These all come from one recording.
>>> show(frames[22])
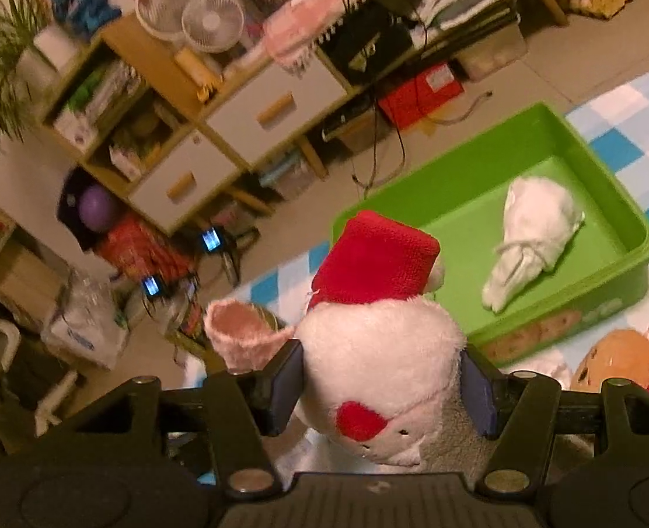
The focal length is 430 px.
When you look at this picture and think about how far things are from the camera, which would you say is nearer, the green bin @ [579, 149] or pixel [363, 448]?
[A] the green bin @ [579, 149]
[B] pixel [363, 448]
[B] pixel [363, 448]
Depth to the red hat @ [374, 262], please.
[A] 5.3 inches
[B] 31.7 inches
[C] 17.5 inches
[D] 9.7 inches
[A] 5.3 inches
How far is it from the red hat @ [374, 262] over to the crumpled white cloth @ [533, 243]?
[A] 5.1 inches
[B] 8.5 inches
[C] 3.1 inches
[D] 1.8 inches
[B] 8.5 inches
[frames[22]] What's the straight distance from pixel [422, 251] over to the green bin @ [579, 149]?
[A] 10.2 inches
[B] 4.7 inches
[A] 10.2 inches
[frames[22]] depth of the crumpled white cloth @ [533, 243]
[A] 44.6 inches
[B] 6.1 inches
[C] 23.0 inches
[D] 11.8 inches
[D] 11.8 inches
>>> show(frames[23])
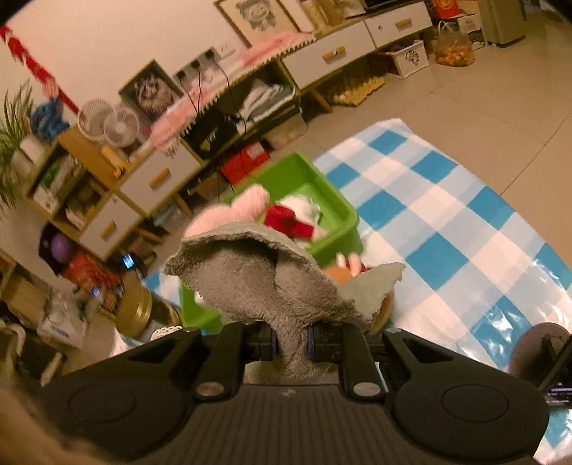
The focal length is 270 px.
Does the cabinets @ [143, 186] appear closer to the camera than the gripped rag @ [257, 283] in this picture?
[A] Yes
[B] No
[B] No
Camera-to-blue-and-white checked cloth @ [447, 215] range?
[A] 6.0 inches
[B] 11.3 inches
[B] 11.3 inches
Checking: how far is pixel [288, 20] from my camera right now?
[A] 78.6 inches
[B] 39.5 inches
[B] 39.5 inches
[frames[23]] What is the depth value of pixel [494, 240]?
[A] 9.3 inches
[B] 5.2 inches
[A] 9.3 inches
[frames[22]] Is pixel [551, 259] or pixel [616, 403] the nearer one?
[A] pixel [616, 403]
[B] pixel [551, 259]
[A] pixel [616, 403]
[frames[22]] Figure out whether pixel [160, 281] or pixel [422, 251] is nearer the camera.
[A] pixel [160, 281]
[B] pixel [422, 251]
[B] pixel [422, 251]
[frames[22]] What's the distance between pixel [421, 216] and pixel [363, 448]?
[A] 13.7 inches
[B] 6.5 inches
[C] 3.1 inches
[A] 13.7 inches
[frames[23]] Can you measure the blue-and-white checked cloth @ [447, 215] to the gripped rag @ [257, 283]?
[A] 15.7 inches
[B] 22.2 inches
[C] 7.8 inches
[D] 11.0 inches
[D] 11.0 inches
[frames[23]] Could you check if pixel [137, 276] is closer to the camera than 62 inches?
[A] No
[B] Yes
[B] Yes
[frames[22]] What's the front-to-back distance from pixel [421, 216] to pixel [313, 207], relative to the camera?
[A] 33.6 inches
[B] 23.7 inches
[A] 33.6 inches
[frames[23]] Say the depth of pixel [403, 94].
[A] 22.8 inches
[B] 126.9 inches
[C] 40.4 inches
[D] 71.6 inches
[C] 40.4 inches
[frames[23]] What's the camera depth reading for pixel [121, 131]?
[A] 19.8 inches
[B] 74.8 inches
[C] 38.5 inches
[C] 38.5 inches
